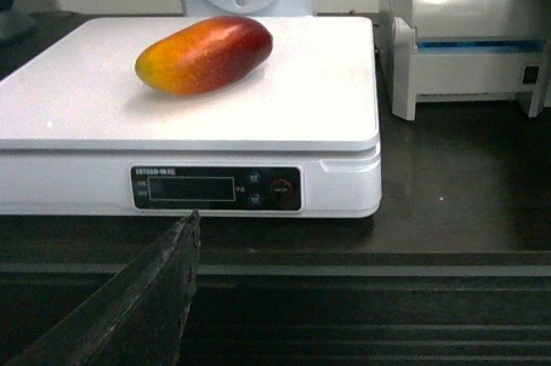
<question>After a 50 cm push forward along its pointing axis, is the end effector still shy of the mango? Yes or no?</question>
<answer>No</answer>
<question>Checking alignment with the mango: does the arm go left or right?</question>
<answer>Left</answer>
